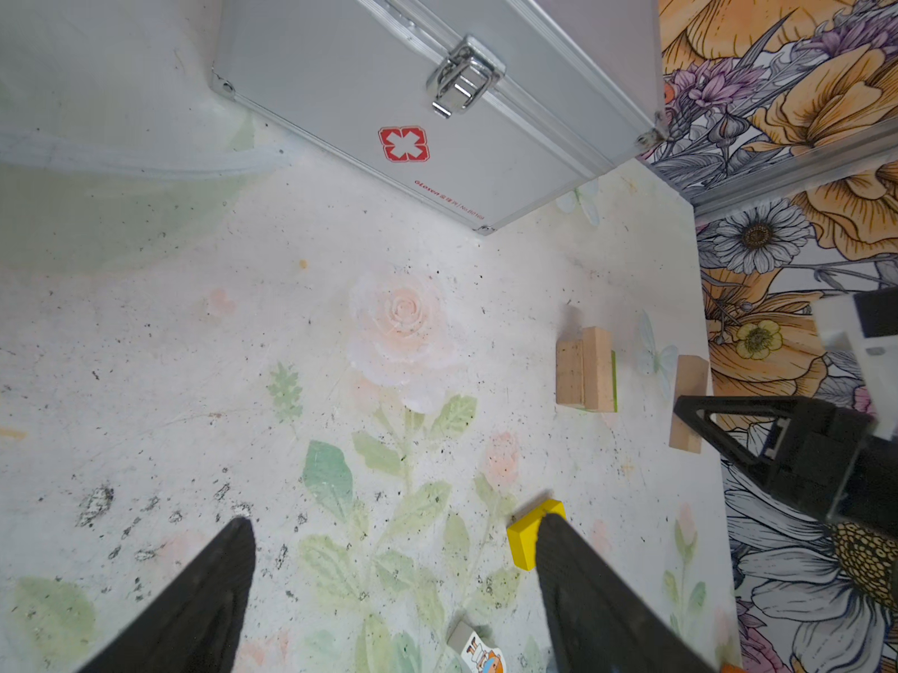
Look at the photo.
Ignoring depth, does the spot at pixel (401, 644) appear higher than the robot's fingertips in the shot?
No.

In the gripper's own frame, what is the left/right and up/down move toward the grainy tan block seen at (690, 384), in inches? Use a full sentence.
The alignment correction needed for the grainy tan block seen at (690, 384) in the gripper's own frame is 9.8 inches right and 3.8 inches down.

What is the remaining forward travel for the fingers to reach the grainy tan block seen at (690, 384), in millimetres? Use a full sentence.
Along the tool axis, the grainy tan block seen at (690, 384) sits beyond the tool tip by 199 millimetres.

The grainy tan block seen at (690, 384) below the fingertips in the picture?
No.

